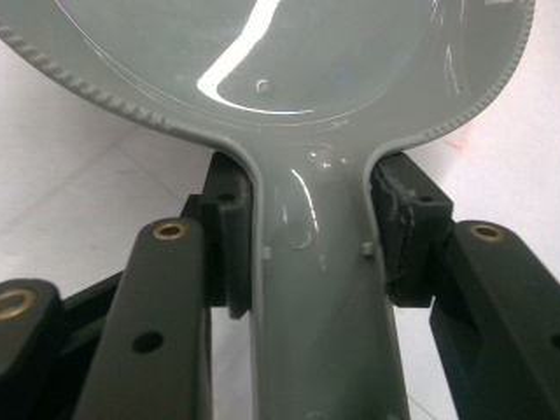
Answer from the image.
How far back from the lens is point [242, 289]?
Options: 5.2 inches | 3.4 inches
3.4 inches
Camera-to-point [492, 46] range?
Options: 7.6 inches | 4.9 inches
4.9 inches
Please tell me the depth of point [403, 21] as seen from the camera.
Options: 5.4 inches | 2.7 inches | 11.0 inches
5.4 inches
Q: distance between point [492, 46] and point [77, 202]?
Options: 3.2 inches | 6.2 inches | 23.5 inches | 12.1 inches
6.2 inches
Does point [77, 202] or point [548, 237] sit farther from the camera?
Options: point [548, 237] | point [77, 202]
point [548, 237]
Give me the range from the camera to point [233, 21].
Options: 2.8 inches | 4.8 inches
4.8 inches
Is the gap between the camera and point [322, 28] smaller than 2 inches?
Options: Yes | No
No
